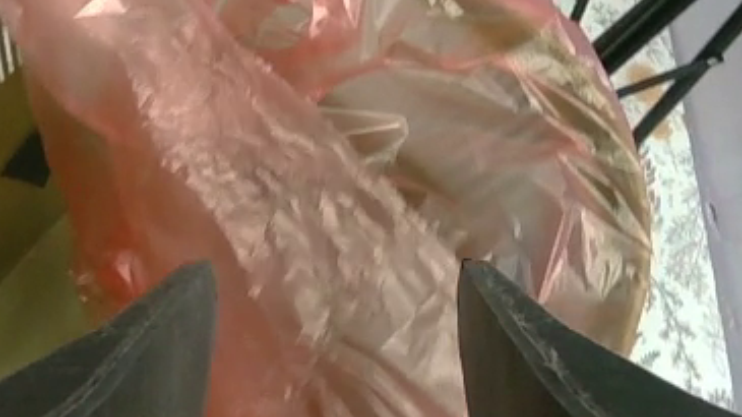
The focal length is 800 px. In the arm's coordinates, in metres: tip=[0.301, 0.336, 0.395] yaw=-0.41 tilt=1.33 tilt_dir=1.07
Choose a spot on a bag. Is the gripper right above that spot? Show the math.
Bag: at (275, 25)
Spot straight below the gripper: (248, 354)
Offset right in the picture ≈ 0.004 m
Offset up in the picture ≈ 0.109 m
Picture right, in the arm's axes = (cos(yaw), sin(yaw)) = (cos(-0.41), sin(-0.41)) = (0.917, -0.399)
Picture up, in the arm's axes = (-sin(yaw), cos(yaw)) = (0.399, 0.917)
Move = offset right * picture right + offset up * picture up = 0.004 * (0.917, -0.399) + 0.109 * (0.399, 0.917) = (0.047, 0.098) m
Target = tip + move = (0.301, 0.336) + (0.047, 0.098) = (0.348, 0.434) m
Length of the move = sqrt(0.047^2 + 0.098^2) = 0.109 m
Lined up (within 0.02 m)? 0.109 >= 0.02, so no
